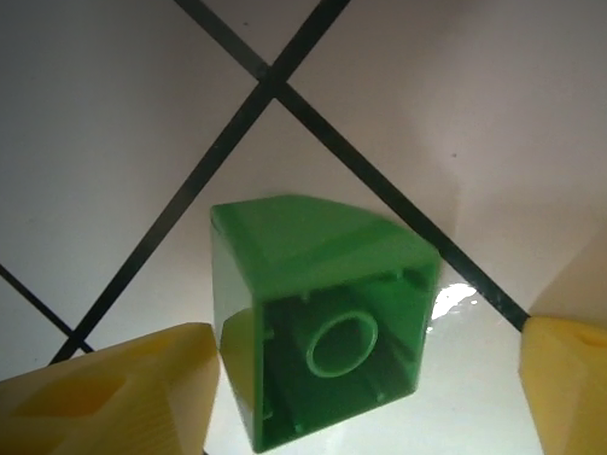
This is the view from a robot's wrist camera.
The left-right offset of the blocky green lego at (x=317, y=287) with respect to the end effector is 0.8 cm left.
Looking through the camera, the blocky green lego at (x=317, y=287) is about 7.0 cm away.
